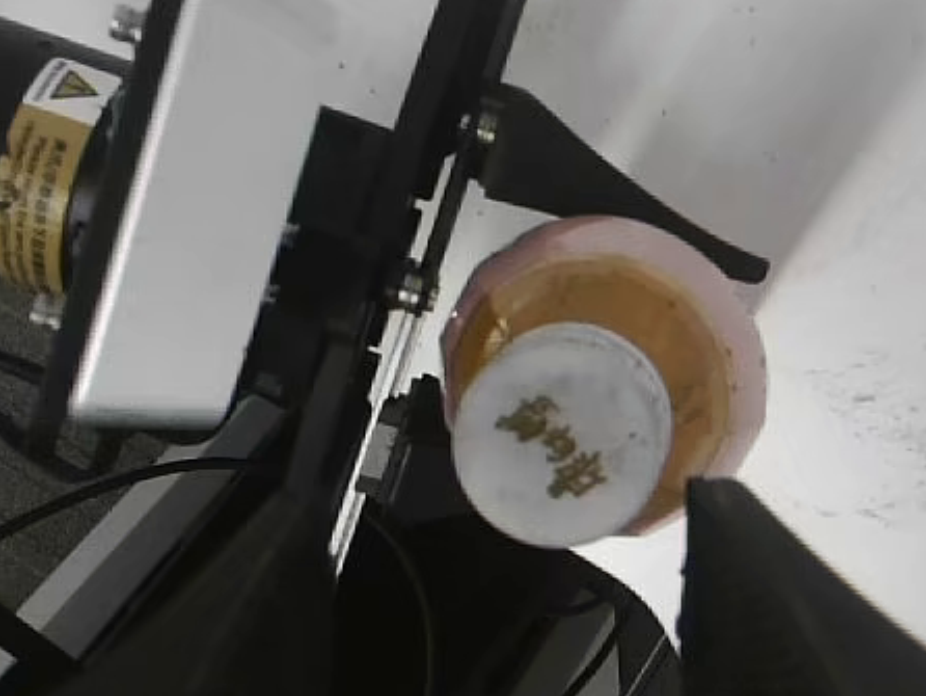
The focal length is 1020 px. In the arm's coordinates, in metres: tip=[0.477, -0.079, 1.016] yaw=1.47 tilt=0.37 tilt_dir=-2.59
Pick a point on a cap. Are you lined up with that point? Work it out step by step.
Cap: pixel (559, 431)
Going straight down, the gripper lands at: (541, 508)
Offset right in the picture ≈ 0.002 m
Offset up in the picture ≈ 0.010 m
Picture right, in the arm's axes = (cos(yaw), sin(yaw)) = (cos(1.47), sin(1.47)) = (0.101, 0.995)
Picture up, in the arm's axes = (-sin(yaw), cos(yaw)) = (-0.995, 0.101)
Move = offset right · picture right + offset up · picture up = 0.002 · (0.101, 0.995) + 0.010 · (-0.995, 0.101) = (-0.010, 0.003) m
Goal = tip + move = (0.477, -0.079) + (-0.010, 0.003) = (0.467, -0.076) m
Length of the move = √((-0.010)² + 0.003²) = 0.010 m
Lined up (within 0.02 m)? 0.010 < 0.02, so yes
